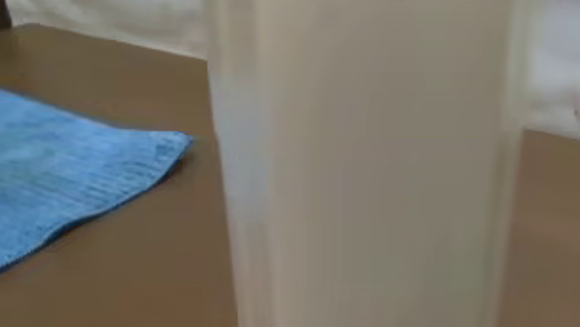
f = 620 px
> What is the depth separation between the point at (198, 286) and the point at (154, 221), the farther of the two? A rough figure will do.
65 mm
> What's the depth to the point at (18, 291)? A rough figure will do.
359 mm
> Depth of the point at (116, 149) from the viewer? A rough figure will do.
504 mm
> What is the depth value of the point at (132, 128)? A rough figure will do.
550 mm
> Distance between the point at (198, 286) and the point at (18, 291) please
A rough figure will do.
101 mm
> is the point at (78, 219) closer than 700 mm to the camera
yes
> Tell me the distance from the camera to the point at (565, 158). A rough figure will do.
446 mm
